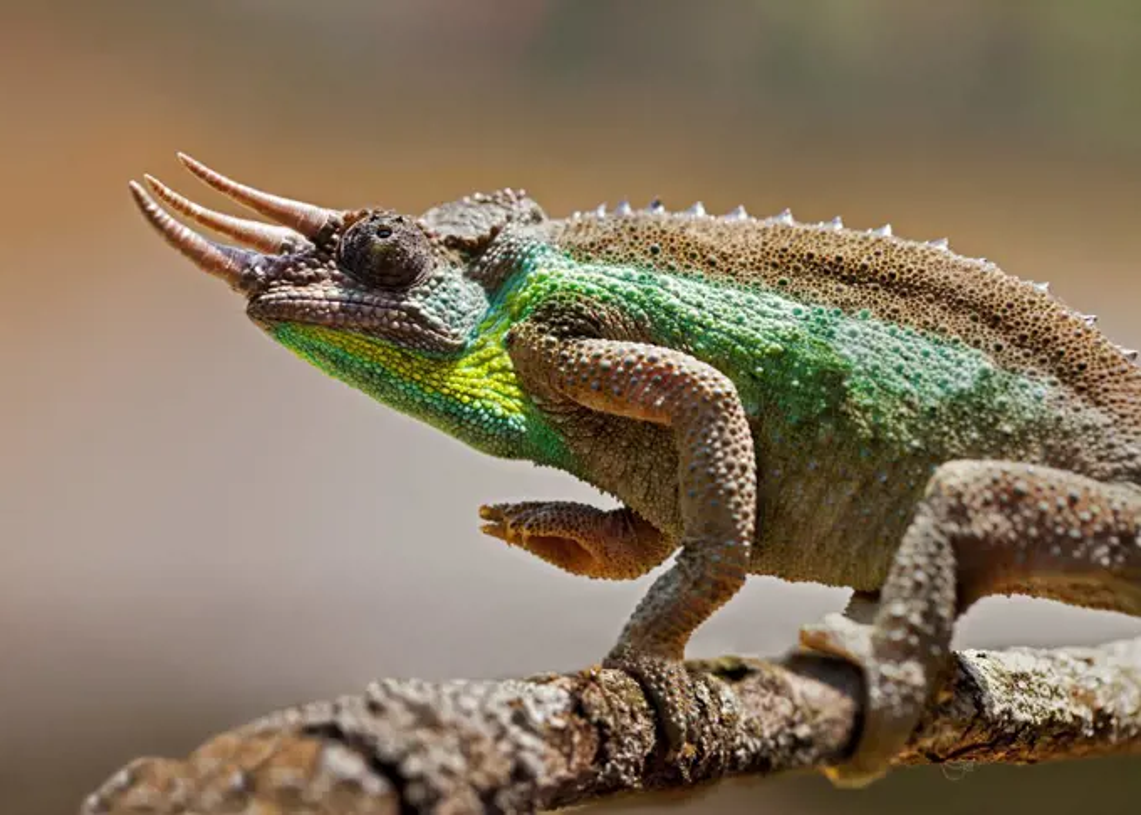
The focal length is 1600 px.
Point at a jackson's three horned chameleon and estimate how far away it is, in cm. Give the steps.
Position in the image: (727, 408)
Opposite edges: (140, 207), (1138, 534)
Size in the image = √((1138 - 140)² + (534 - 207)²) = 1050 px
Actual size ≈ 12.5 cm
Distance = focal length · actual size / size in the image = 1600 · 12.5 / 1050 = 19.0 cm
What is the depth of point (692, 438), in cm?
18.2
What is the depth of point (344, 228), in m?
0.204
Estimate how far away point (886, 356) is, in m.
0.188
